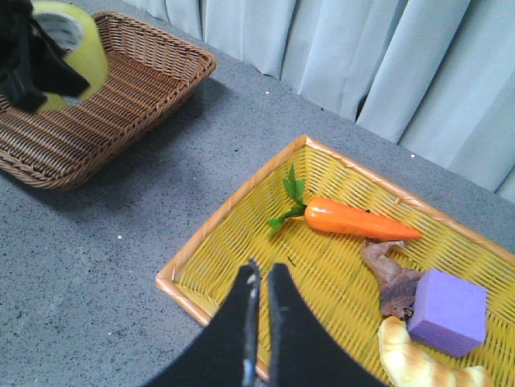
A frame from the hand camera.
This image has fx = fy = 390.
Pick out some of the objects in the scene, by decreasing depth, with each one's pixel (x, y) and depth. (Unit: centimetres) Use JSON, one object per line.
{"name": "brown wicker basket", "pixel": [152, 72], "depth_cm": 67.0}
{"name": "light blue curtain", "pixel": [435, 79], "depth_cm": 58.9}
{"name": "orange carrot", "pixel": [320, 214], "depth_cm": 48.3}
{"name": "yellow tray", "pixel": [328, 270], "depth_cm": 47.5}
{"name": "purple block", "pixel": [449, 317], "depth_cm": 39.4}
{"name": "yellow croissant", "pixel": [405, 364], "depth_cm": 38.3}

